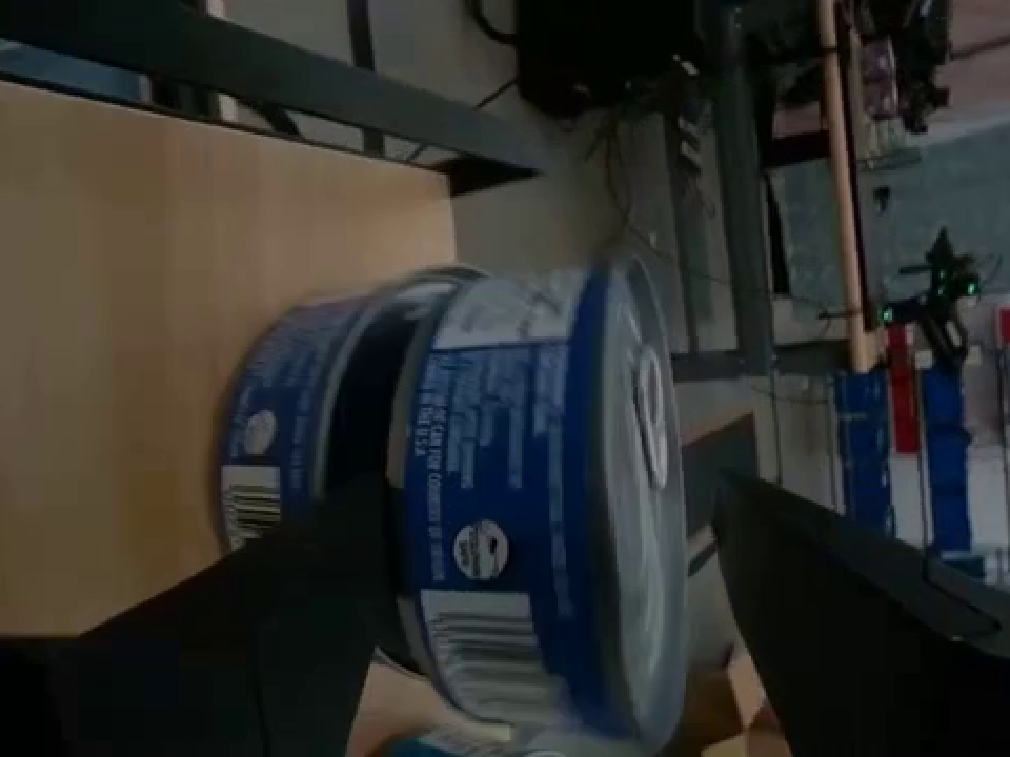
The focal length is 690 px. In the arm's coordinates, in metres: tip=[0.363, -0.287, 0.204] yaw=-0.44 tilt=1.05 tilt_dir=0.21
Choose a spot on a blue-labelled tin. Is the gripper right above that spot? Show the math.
Blue-labelled tin: at (503, 495)
Going straight down, the gripper lands at: (554, 499)
Gap right in the image ≈ -0.013 m
Gap up in the image ≈ 0.000 m
Image right, in the arm's axes = (cos(yaw), sin(yaw)) = (cos(-0.44), sin(-0.44)) = (0.905, -0.426)
Image up, in the arm's axes = (-sin(yaw), cos(yaw)) = (0.426, 0.905)
Move = gap right × image right + gap up × image up = -0.013 × (0.905, -0.426) + 0.000 × (0.426, 0.905) = (-0.012, 0.006) m
Goal = tip + move = (0.363, -0.287) + (-0.012, 0.006) = (0.351, -0.281) m
Length of the move = √((-0.012)² + 0.006²) = 0.013 m
Lined up (within 0.02 m)? 0.013 < 0.02, so yes
